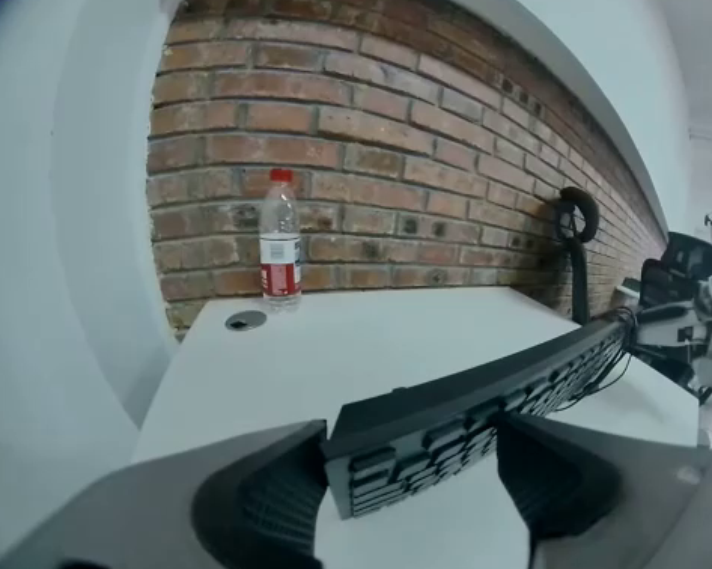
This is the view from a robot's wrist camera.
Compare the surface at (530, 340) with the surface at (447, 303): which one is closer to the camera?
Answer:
The surface at (530, 340).
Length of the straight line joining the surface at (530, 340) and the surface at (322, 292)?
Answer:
Around 0.422 m.
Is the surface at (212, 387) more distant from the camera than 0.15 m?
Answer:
Yes.
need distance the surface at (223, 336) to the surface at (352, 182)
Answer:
Around 0.341 m.
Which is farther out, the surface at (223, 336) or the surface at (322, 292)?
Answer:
The surface at (322, 292).
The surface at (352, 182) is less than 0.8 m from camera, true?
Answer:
Yes.
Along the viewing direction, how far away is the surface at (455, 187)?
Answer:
Around 0.477 m.
